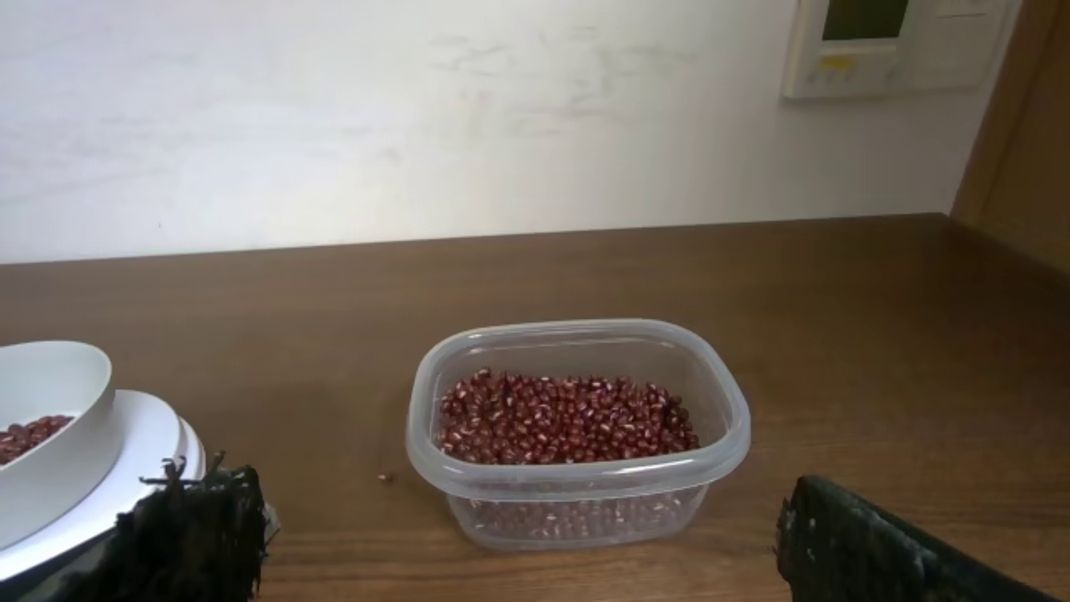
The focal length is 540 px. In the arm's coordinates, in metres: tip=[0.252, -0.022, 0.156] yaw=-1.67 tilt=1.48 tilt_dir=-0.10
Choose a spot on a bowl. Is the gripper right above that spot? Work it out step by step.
Bowl: at (555, 507)
Going straight down, the gripper lands: below the picture
Offset right in the picture ≈ 0.006 m
Offset up in the picture ≈ 0.101 m
Picture right, in the arm's axes = (cos(yaw), sin(yaw)) = (cos(-1.67), sin(-1.67)) = (-0.099, -0.995)
Picture up, in the arm's axes = (-sin(yaw), cos(yaw)) = (0.995, -0.099)
Move = offset right × picture right + offset up × picture up = 0.006 × (-0.099, -0.995) + 0.101 × (0.995, -0.099) = (0.100, -0.016) m
Goal = tip + move = (0.252, -0.022) + (0.100, -0.016) = (0.352, -0.038) m
Distance to move = √(0.100² + (-0.016)²) = 0.101 m
Lined up (within 0.02 m)? 0.101 ≥ 0.02, so no
